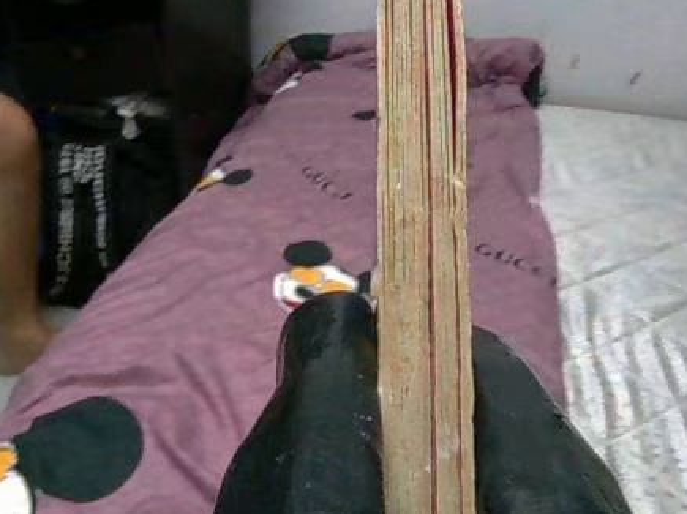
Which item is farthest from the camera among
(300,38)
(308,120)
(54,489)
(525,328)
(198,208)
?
(300,38)

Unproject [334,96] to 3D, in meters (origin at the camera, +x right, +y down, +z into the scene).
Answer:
(-0.017, -0.277, 1.134)

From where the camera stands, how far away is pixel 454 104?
84 millimetres

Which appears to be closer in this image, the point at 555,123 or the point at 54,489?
the point at 54,489

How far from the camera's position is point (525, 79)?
1.184 metres

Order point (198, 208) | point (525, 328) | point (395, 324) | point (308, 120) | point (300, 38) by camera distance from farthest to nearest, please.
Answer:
point (300, 38)
point (308, 120)
point (198, 208)
point (525, 328)
point (395, 324)

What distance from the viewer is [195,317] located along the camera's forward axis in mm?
622

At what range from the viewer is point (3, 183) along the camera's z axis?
917 millimetres

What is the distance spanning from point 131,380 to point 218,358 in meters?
0.075

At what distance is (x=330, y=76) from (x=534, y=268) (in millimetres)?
639

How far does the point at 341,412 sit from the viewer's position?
64 millimetres

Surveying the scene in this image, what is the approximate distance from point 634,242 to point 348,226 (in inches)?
14.75

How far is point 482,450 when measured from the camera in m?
0.064

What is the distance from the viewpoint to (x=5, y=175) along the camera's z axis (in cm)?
91.4

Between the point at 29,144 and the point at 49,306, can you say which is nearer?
the point at 29,144

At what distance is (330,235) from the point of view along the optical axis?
2.519ft

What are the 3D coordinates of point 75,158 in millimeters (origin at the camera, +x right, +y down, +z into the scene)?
(-473, -173, 1149)

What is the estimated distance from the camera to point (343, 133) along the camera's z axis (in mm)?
1009

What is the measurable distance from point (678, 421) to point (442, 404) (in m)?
0.584

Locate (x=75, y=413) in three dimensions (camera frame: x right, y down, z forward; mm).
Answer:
(-216, 127, 512)

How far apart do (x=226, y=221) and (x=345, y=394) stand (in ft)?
2.418

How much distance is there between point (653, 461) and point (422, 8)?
0.534 metres

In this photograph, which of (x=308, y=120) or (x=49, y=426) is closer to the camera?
(x=49, y=426)
